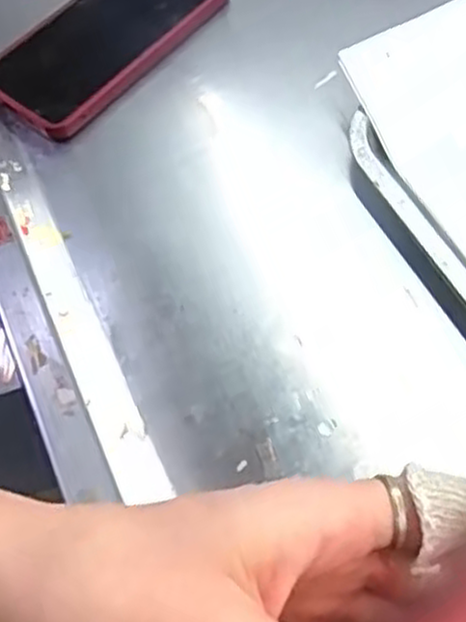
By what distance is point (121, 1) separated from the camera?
0.488 metres

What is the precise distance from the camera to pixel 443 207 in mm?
429

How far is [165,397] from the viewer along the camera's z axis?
0.378 meters

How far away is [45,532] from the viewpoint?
0.222 m

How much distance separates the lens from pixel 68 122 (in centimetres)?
44.8

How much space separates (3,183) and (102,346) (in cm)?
12.5

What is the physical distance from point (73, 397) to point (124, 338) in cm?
3.8

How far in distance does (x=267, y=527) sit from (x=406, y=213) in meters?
0.218

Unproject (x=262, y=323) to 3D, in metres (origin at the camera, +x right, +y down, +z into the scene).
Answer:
(0.016, 0.005, 0.393)

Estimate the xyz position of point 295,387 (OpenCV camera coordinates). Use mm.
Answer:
(30, 35, 373)

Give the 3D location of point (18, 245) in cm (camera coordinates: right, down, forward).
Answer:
(-11.7, -3.7, 41.9)

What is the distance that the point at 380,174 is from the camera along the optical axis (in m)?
0.402

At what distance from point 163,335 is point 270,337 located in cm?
5.5

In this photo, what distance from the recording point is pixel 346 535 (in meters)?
0.228

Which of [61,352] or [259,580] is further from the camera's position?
[61,352]

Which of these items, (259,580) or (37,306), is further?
(37,306)

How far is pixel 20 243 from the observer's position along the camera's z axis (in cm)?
41.9

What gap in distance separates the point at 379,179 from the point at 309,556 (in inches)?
9.10

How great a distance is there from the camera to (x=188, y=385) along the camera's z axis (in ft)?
1.248

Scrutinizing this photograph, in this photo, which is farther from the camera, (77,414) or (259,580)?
(77,414)

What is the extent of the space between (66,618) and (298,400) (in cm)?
18.4
